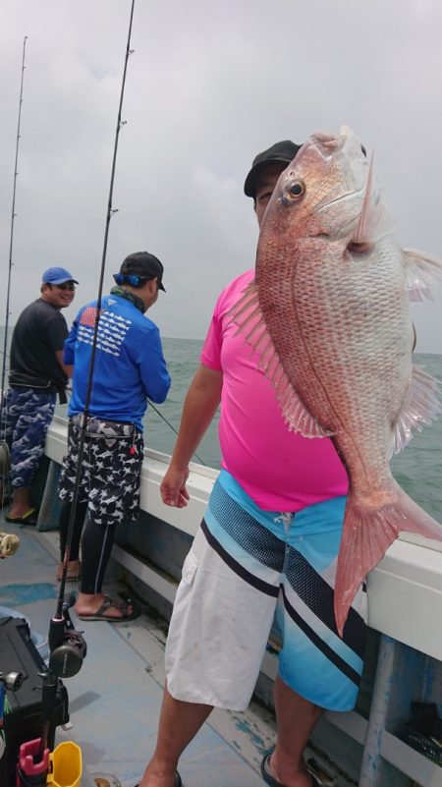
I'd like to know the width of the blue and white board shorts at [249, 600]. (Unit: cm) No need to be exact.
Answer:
51
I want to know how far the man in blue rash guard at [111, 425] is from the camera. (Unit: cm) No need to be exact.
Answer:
303
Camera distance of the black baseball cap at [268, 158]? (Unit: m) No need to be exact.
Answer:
1.86
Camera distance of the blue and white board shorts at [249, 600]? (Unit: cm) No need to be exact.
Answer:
185
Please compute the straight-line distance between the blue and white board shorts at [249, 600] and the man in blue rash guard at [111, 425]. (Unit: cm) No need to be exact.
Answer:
137
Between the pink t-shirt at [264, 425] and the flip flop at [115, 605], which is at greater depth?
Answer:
flip flop
